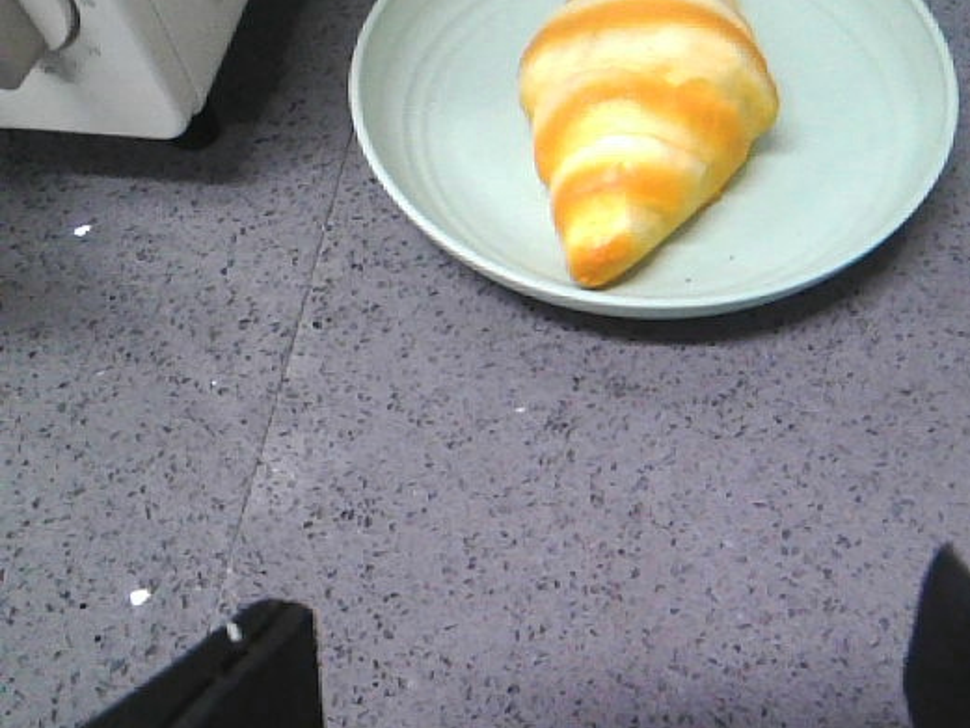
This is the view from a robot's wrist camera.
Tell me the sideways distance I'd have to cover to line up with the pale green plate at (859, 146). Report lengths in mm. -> Right 86 mm.
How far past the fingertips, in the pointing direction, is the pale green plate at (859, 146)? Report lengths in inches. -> 8.8 in.
